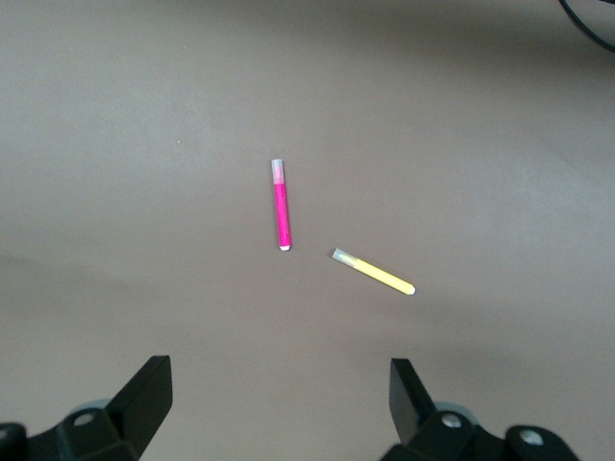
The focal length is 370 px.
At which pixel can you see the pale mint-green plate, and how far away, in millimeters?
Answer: Not visible
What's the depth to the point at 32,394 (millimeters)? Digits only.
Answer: 587
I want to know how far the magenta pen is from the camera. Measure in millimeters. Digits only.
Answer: 544
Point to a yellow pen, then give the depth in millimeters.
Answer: 373,273, 552 mm
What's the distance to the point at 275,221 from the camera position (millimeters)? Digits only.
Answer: 556
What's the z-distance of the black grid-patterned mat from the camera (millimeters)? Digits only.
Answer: Black grid-patterned mat not visible
